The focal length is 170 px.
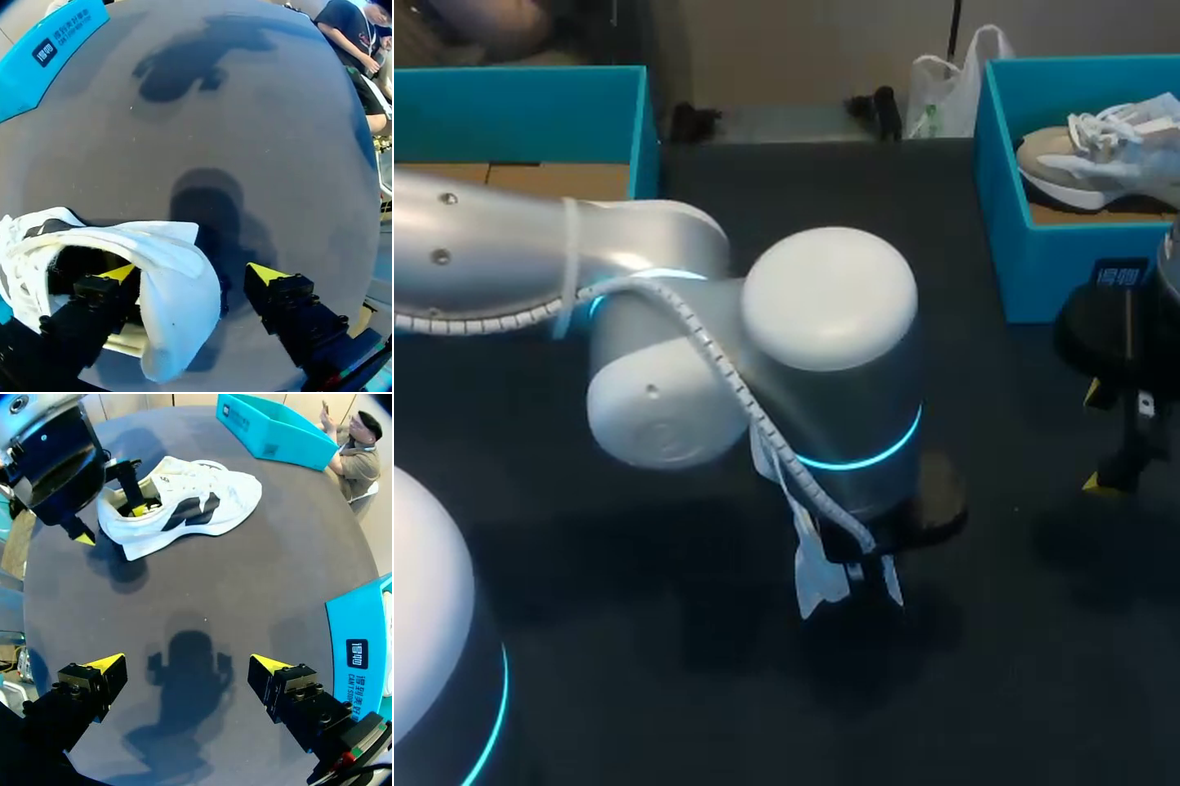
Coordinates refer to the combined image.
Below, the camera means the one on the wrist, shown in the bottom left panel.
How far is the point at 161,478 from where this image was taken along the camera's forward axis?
19.5 centimetres

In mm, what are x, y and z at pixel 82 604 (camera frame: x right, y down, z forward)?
(-201, 24, 256)

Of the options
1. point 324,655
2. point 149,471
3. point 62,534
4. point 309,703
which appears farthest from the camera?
point 149,471

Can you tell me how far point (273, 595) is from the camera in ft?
0.893

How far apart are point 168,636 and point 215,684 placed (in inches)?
4.22

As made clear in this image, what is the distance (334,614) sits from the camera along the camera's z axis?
0.266m

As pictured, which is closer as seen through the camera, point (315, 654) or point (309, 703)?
point (309, 703)

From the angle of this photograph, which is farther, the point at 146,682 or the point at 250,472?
the point at 250,472

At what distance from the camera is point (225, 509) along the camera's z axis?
25.2 cm

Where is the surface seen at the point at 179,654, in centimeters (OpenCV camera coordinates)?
(-2.5, 9.7, 24.7)

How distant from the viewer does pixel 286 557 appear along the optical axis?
0.949 ft

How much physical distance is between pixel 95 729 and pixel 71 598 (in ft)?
0.853

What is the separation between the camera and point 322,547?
30.2 cm

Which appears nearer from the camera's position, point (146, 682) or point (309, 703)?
point (309, 703)

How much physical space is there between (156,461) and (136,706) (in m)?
0.528

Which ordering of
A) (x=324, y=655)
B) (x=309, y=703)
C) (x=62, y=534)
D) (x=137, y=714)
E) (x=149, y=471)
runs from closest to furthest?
1. (x=309, y=703)
2. (x=137, y=714)
3. (x=324, y=655)
4. (x=62, y=534)
5. (x=149, y=471)

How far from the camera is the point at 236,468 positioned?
33.7cm

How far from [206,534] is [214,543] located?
2.2cm

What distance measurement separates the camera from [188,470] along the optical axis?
214mm

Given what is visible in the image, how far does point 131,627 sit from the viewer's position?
0.252 metres

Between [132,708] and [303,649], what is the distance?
1.033 feet

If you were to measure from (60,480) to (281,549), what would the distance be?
13.21 inches

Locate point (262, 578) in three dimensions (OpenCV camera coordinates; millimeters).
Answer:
(113, -19, 278)
